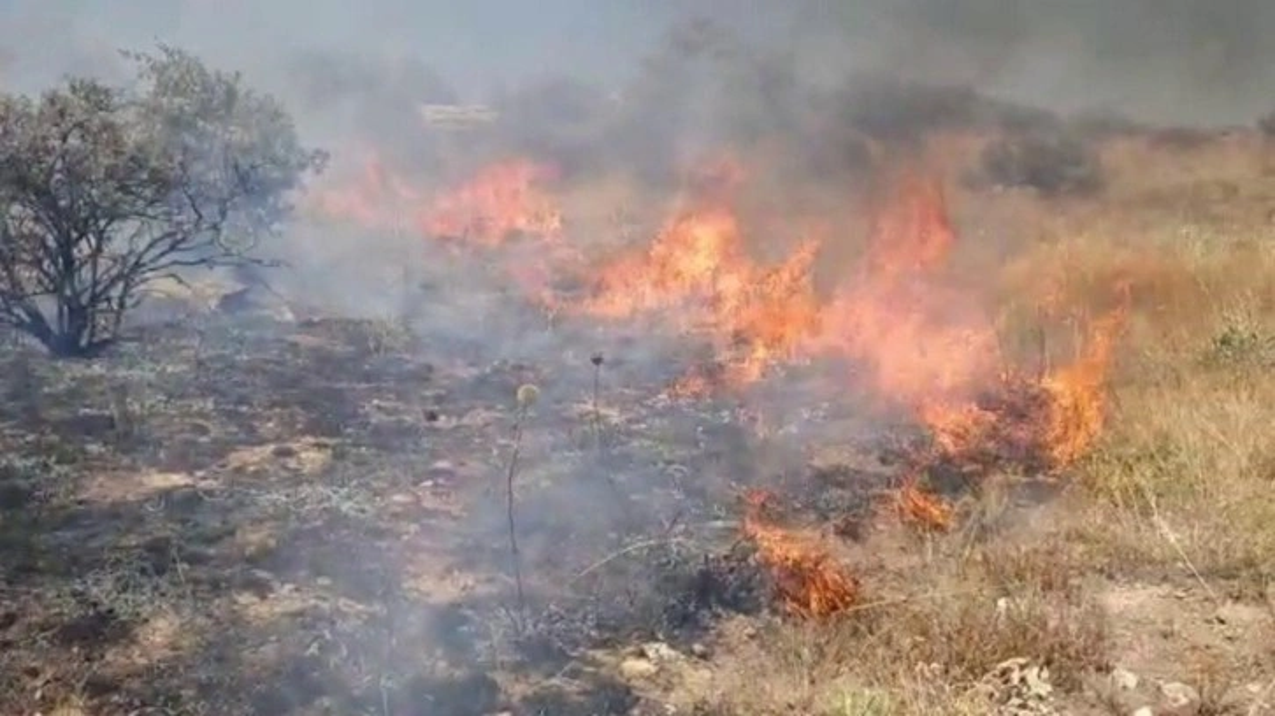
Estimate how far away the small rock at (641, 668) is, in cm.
512.1
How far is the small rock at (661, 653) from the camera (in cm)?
527.0
